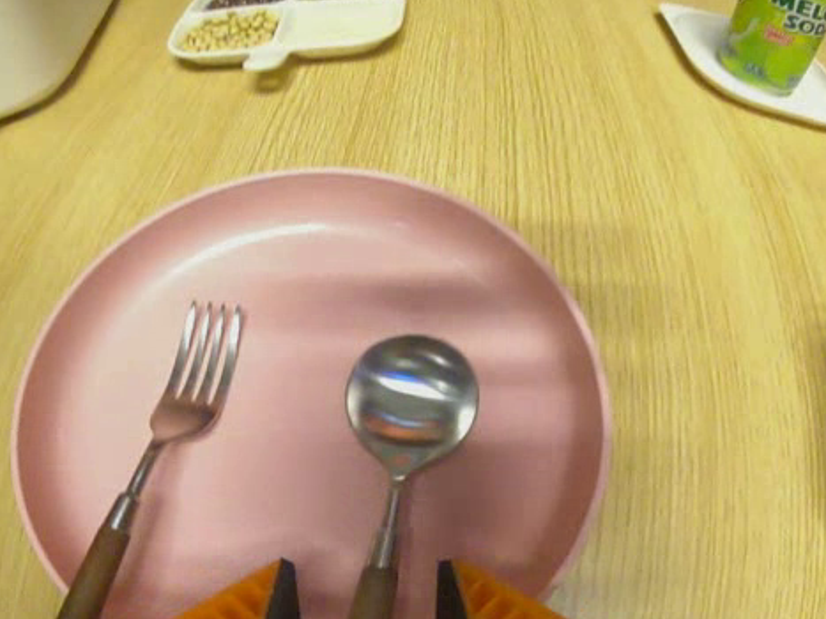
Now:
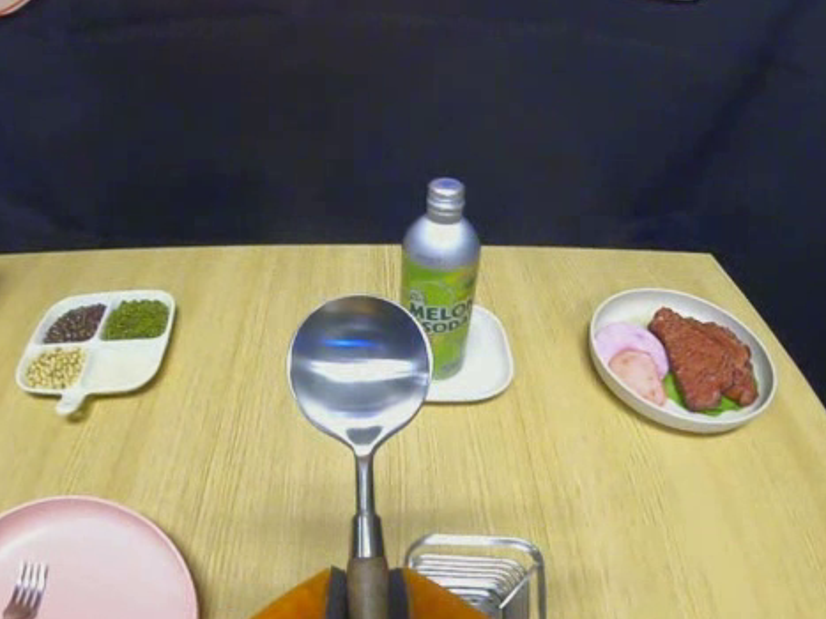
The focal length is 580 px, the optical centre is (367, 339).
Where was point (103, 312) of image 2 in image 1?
out of view
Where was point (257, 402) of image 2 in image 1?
[556, 78]
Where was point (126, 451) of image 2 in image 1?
[366, 122]
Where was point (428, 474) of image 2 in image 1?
[811, 203]
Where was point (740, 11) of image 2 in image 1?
out of view
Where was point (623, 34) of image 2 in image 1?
out of view
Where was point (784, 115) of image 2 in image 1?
out of view
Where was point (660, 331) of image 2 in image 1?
out of view
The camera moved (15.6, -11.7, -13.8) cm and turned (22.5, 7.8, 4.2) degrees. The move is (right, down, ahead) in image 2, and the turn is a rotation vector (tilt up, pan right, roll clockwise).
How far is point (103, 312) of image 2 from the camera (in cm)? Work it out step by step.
In image 1: out of view, so can't triangulate
Estimated depth ≈ 58.5 cm
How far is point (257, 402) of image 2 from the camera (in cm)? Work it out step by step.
In image 1: (556, 78)
Lens distortion: too large to triangulate
Estimated depth ≈ 49.7 cm
